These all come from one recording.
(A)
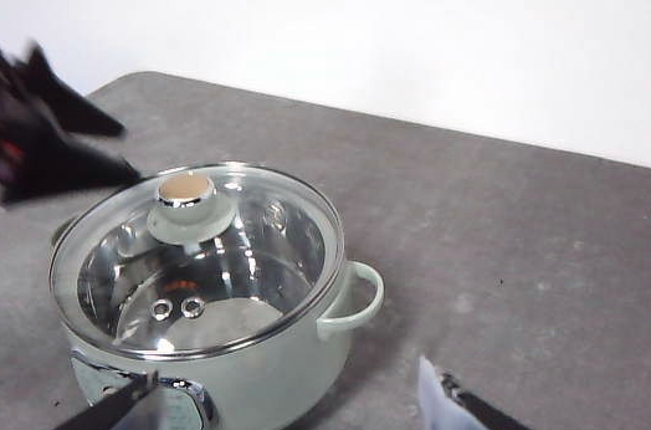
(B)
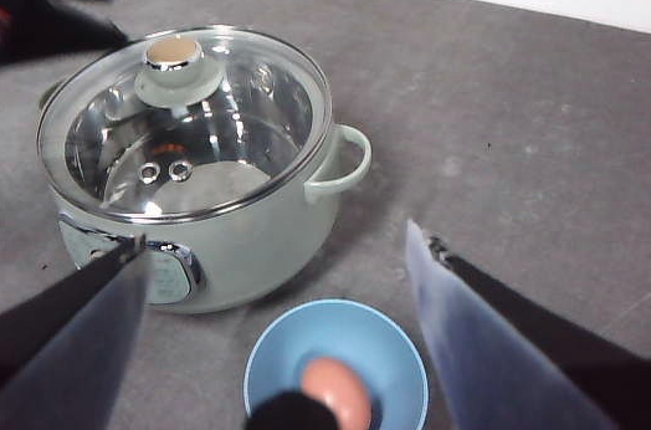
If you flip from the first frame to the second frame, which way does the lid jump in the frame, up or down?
Up.
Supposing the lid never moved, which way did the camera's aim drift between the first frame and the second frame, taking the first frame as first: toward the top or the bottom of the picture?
The bottom.
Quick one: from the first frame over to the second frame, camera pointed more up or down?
Down.
